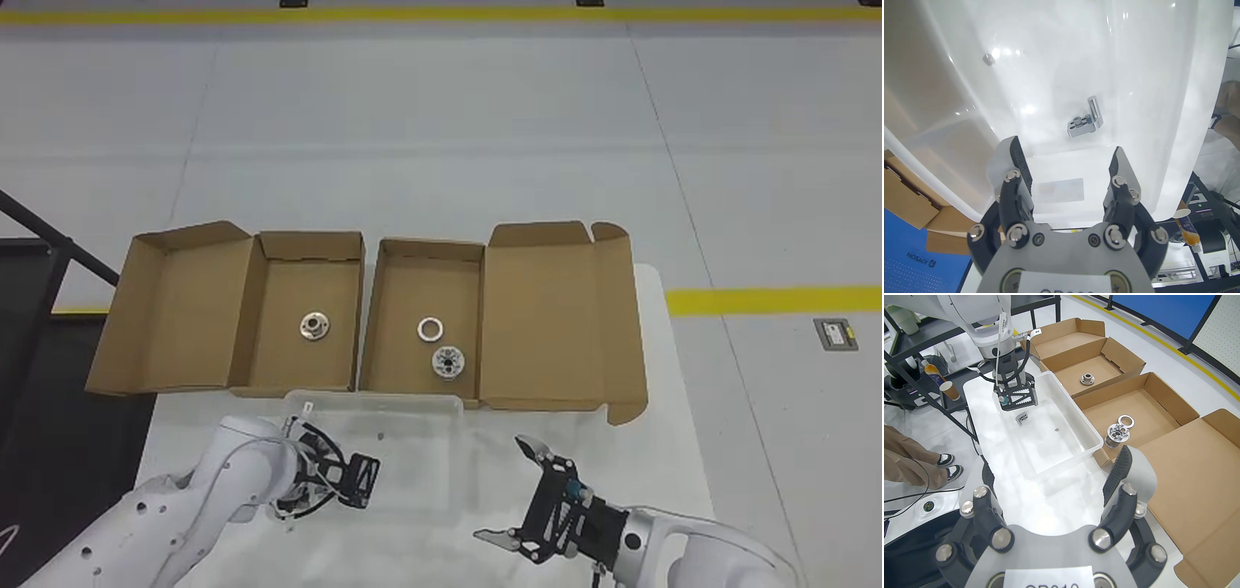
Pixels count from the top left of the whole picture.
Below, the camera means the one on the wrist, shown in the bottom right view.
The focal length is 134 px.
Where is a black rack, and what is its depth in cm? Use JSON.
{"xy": [926, 334], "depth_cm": 52.9}
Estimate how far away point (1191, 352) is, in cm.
154.0
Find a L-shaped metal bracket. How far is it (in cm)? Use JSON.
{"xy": [1022, 418], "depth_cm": 44.6}
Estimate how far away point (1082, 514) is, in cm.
31.8
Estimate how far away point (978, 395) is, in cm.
53.1
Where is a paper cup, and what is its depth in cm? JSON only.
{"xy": [949, 390], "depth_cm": 90.2}
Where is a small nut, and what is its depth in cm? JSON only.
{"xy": [1056, 429], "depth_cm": 42.5}
